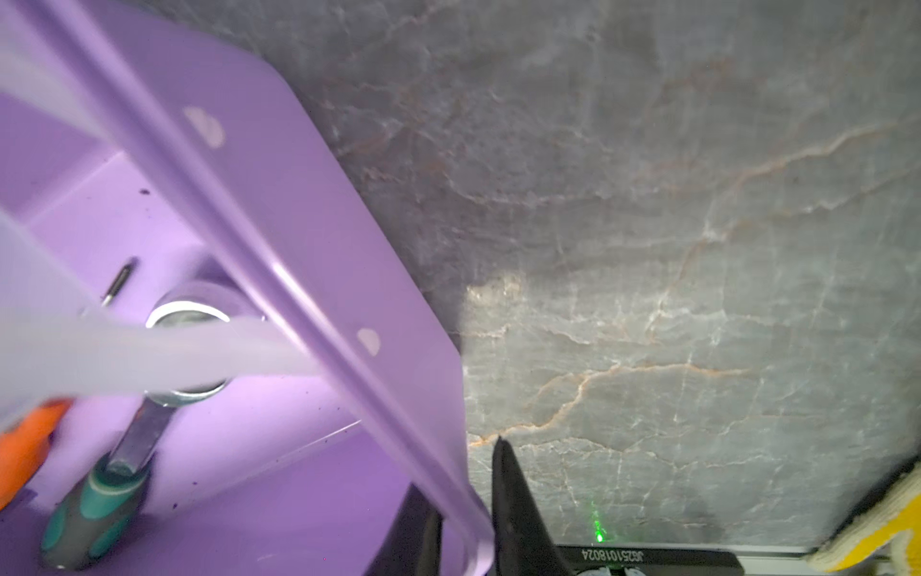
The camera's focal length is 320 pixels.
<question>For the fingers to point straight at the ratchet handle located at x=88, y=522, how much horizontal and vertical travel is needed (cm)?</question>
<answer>18.7 cm left, then 8.4 cm down</answer>
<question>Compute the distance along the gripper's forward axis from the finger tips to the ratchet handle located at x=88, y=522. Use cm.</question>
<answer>2.9 cm</answer>
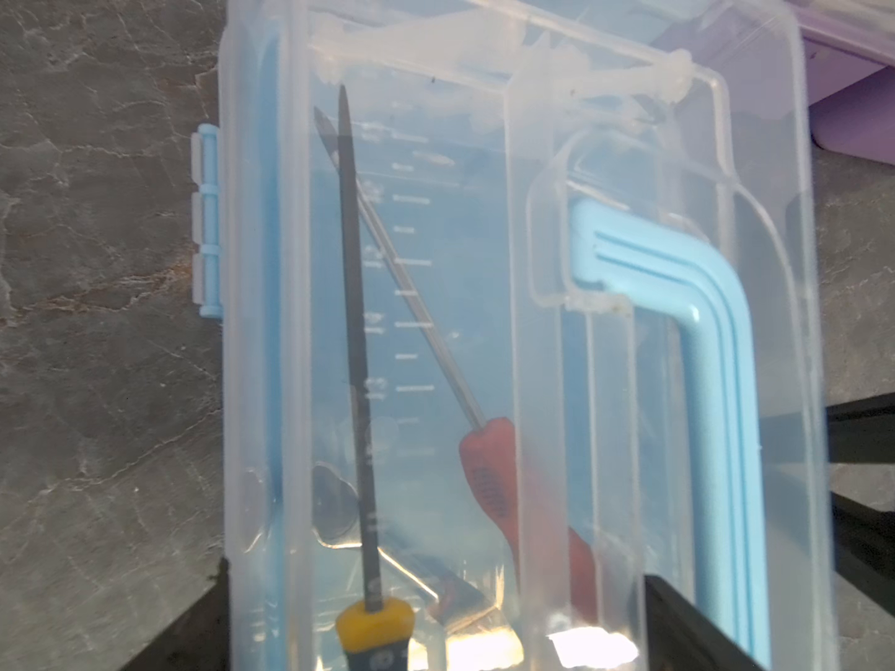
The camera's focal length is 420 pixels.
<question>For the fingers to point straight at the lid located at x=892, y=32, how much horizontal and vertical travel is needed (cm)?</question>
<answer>23.7 cm right, then 13.5 cm up</answer>
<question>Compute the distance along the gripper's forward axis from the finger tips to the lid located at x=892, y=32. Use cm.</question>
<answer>19.7 cm</answer>
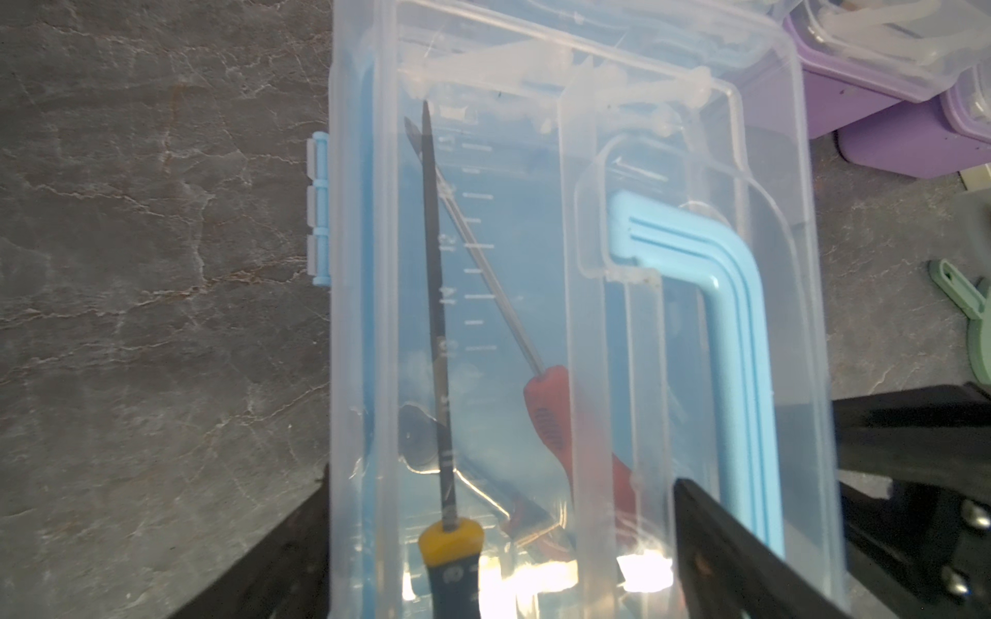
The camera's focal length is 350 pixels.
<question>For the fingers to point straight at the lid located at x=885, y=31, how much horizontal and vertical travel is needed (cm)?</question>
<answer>21.7 cm right, then 12.9 cm up</answer>
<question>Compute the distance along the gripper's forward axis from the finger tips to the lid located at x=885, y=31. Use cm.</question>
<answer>17.4 cm</answer>
